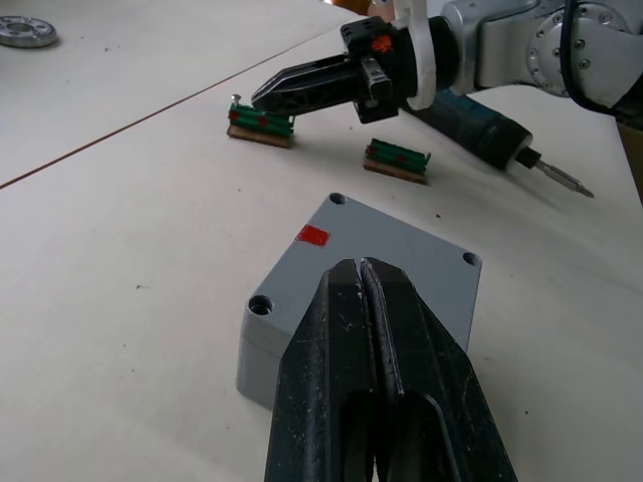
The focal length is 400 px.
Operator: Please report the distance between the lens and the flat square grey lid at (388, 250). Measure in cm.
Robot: 15.9 centimeters
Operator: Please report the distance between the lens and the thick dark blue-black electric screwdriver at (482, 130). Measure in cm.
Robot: 32.9 centimeters
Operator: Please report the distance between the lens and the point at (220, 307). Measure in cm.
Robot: 18.5 centimeters
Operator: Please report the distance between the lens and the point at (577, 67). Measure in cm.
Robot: 22.8 centimeters
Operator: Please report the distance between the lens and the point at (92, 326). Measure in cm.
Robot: 16.3 centimeters
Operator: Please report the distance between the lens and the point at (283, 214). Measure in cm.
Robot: 24.1 centimeters
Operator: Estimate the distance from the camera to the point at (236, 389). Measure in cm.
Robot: 16.1 centimeters
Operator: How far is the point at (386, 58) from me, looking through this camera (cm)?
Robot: 25.0 centimeters
